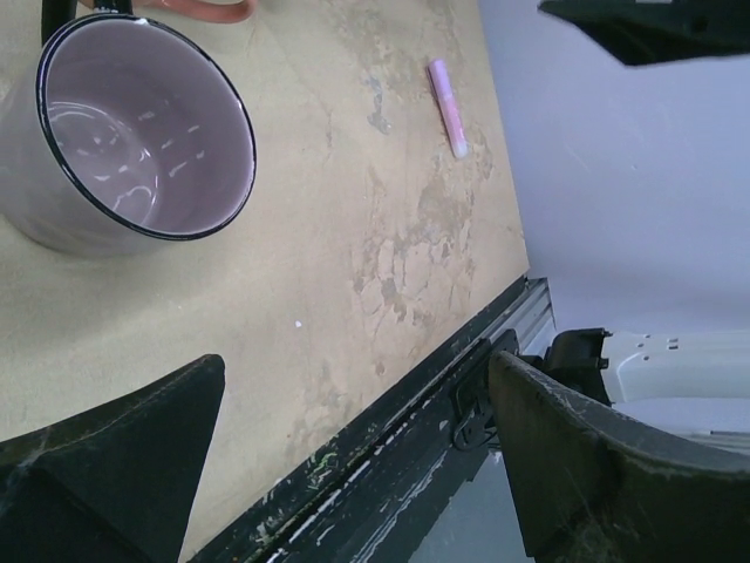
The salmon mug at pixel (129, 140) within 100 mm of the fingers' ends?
no

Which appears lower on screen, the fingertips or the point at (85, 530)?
the point at (85, 530)

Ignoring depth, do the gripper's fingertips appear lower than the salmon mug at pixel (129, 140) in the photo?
yes

